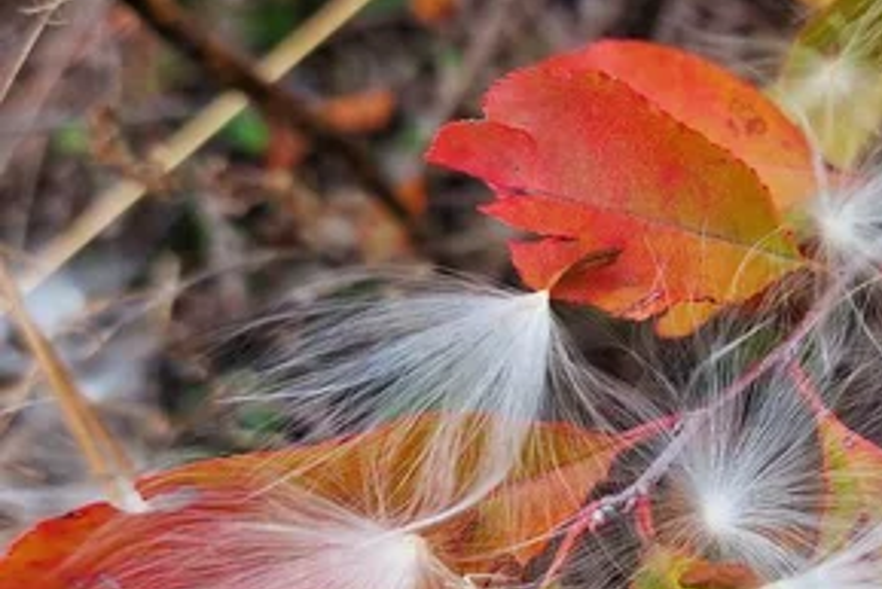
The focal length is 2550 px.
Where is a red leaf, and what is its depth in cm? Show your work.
Position in the image: (639, 181)
Edge pixels: (447, 126), (791, 233)
Apparent size = √((791 - 447)² + (233 - 126)²) = 360 px
True size ≈ 4.1 cm
Depth = focal length × true size / apparent size = 2550 × 4.1 / 360 = 29.0 cm
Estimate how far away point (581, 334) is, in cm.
31.4
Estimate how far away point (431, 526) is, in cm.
28.3
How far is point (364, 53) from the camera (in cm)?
61.1
